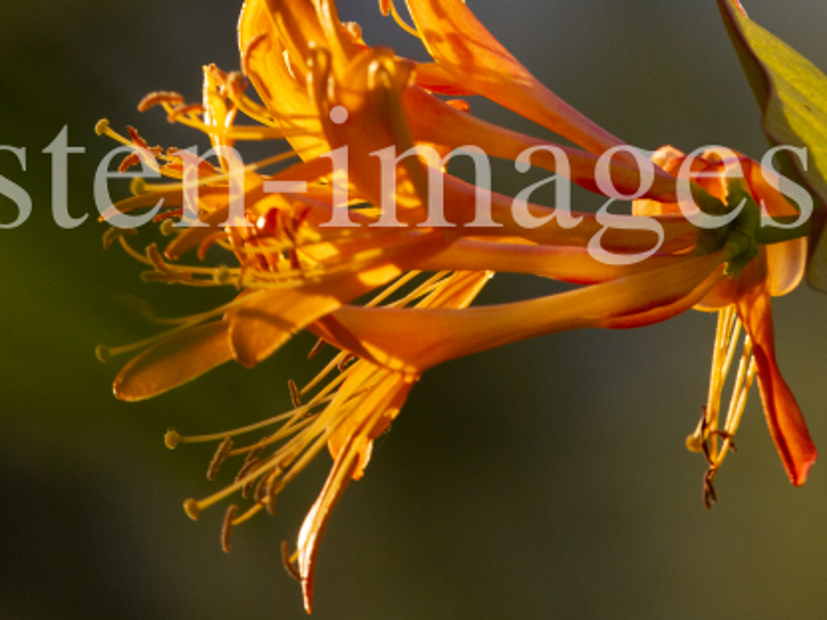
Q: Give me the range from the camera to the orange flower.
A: 0.148 metres, roughly.
